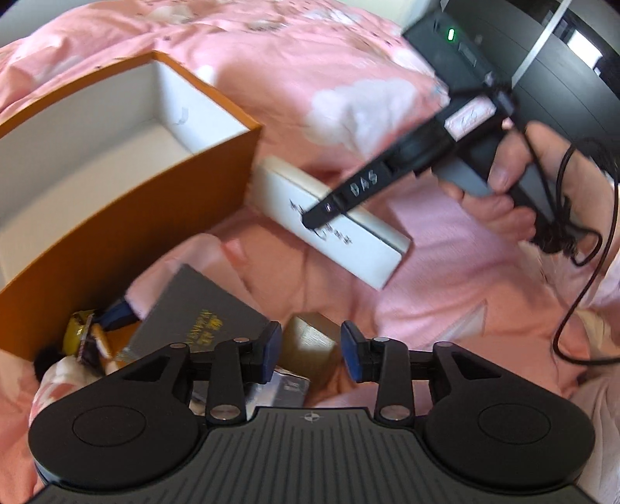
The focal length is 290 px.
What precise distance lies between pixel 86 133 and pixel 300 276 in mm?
306

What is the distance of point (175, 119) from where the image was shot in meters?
0.304

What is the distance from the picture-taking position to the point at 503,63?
1.313 meters

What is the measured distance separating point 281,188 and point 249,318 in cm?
12.0

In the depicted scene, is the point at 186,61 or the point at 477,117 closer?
the point at 477,117

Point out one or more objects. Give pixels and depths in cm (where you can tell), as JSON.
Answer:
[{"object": "silver packet", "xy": [279, 388]}, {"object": "open orange box", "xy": [128, 217]}, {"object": "gold block", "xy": [310, 341], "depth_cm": 21.1}]

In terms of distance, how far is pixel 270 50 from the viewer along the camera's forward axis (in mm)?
346

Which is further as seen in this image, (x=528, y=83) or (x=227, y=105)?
(x=528, y=83)

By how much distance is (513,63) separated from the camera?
1264 millimetres

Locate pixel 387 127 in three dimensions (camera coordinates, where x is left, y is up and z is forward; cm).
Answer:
(-9.1, 15.9, 31.5)

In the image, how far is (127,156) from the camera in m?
0.302

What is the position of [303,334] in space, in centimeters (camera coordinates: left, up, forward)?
(0.6, -5.6, 21.4)

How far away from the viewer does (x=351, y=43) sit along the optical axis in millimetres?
420

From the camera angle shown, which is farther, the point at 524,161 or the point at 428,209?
the point at 428,209

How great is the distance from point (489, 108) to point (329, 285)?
206 mm

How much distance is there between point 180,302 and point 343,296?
153mm

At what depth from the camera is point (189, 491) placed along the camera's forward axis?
3.5 centimetres

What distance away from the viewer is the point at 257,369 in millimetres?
95
